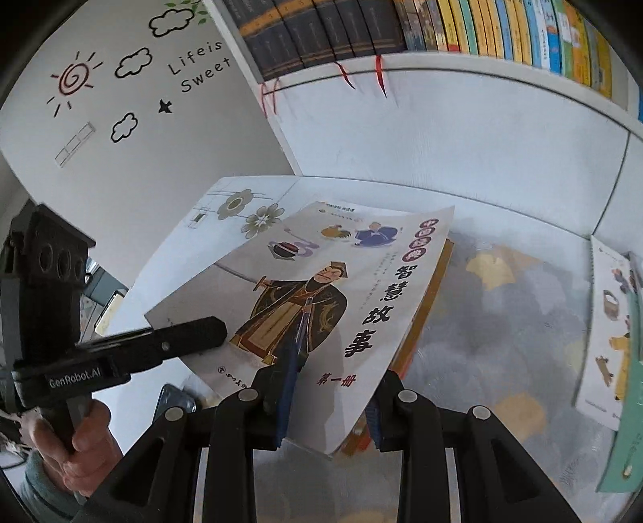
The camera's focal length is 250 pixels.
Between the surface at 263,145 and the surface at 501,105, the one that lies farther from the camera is the surface at 263,145.
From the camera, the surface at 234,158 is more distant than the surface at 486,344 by 47.9 inches.
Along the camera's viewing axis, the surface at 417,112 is 8.6 inches out.
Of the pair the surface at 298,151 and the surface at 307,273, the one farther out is the surface at 298,151.
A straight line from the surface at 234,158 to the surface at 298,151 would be 50.4 inches long.
